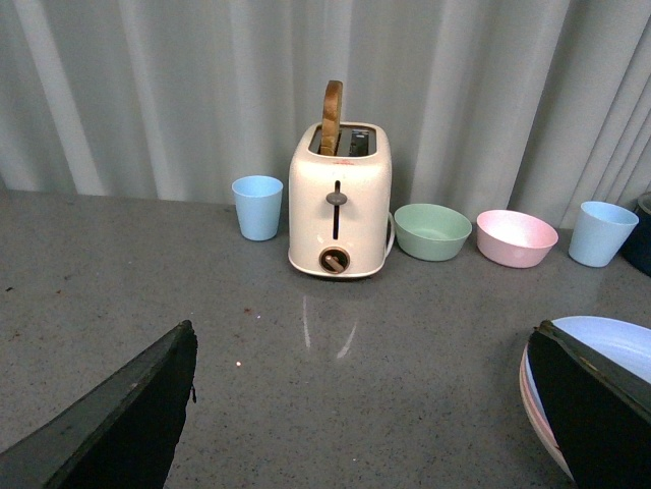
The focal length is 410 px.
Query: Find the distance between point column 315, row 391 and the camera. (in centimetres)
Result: approx. 40.5 cm
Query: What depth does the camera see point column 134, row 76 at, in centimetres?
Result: approx. 64.0 cm
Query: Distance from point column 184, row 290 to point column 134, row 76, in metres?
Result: approx. 0.363 m
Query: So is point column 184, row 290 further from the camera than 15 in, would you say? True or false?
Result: true
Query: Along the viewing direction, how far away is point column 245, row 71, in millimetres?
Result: approx. 622 mm
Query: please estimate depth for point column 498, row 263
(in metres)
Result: approx. 0.619 m
